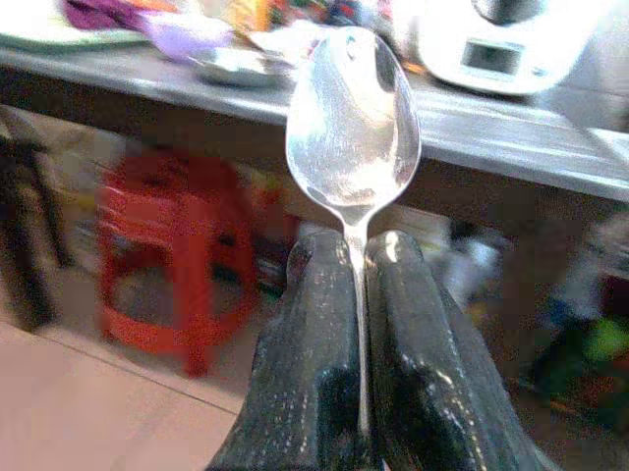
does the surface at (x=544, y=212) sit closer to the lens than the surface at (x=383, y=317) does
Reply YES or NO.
NO
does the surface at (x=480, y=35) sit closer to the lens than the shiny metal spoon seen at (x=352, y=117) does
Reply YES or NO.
NO
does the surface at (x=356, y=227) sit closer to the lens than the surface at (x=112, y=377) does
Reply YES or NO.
YES
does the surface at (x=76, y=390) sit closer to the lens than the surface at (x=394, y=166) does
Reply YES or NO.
NO
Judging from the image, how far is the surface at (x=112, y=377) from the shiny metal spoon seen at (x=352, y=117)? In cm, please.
about 103.2 cm
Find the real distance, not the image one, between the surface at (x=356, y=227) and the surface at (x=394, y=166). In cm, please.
about 2.2 cm
